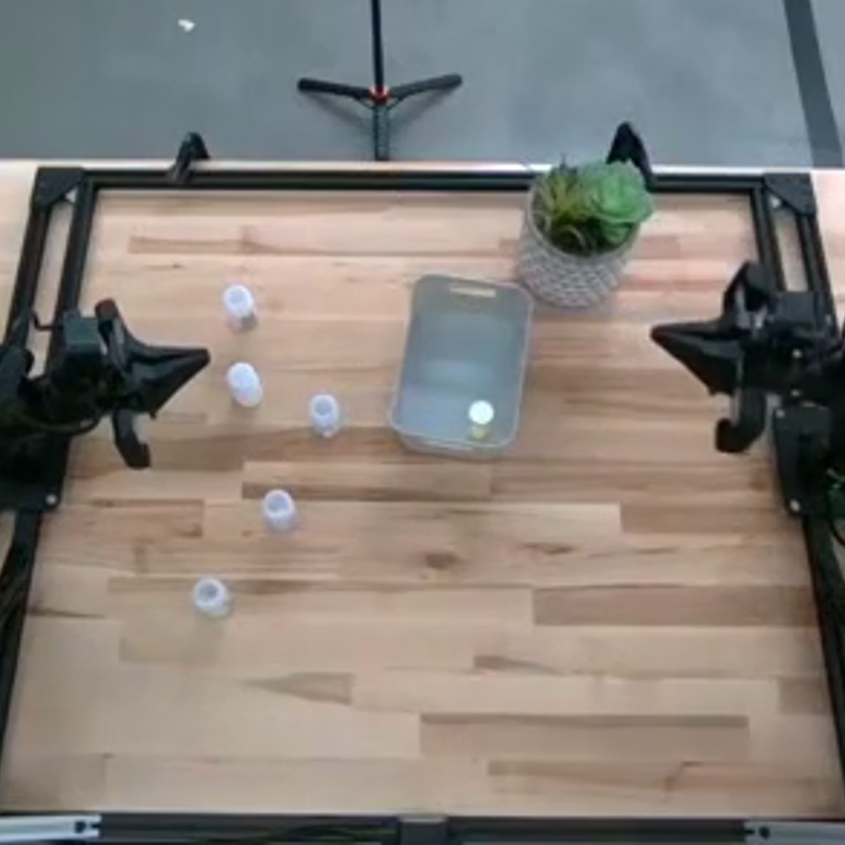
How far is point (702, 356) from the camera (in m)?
0.844
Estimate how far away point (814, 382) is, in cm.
82.1
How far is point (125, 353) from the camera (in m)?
0.893
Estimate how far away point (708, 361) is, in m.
0.848
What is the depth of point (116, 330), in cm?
92.8
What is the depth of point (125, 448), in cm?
81.6
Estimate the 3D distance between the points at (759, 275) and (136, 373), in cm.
59.4
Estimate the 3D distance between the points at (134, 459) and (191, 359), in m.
0.121
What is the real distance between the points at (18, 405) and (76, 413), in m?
0.060
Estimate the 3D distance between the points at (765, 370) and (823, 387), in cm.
5.7
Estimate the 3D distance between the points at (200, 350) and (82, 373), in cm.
11.7
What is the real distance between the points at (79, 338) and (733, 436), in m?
0.582
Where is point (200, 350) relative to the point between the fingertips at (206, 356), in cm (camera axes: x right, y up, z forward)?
-0.5, 0.6, -0.2
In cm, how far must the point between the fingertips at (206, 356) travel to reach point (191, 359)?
1.5
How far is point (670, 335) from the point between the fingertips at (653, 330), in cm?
1.8
